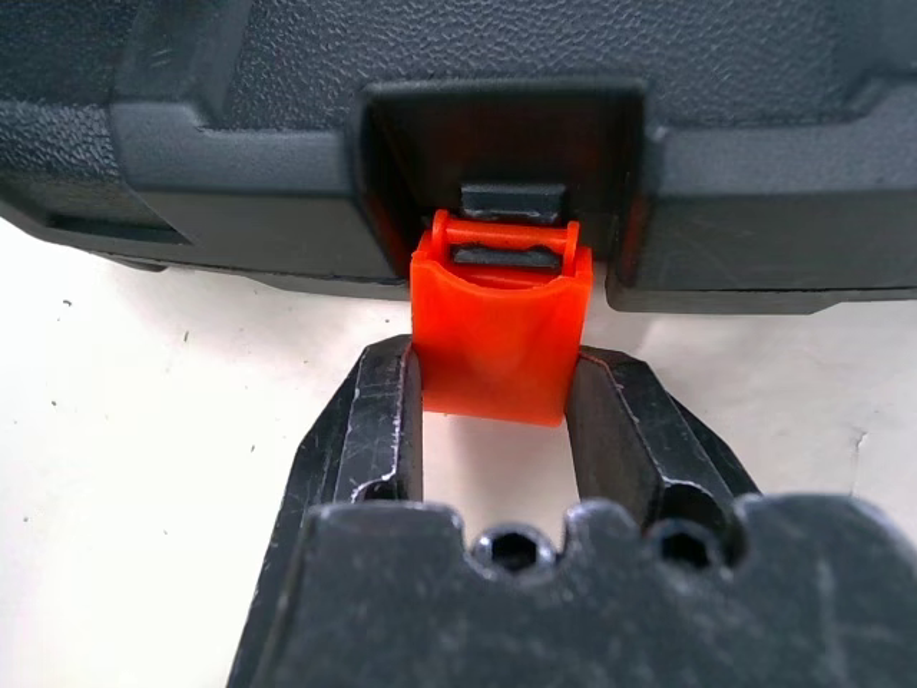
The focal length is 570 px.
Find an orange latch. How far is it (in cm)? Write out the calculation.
Position in the image: (497, 330)
Edge pixels: (413, 311), (581, 325)
Size in pixels = √((581 - 413)² + (325 - 311)²) = 169 px
Physical size ≈ 2.6 cm
Distance = focal length · physical size / size in pixels = 570 · 2.6 / 169 = 8.8 cm
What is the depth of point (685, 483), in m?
0.062
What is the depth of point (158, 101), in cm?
7.4
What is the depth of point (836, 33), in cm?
6.0
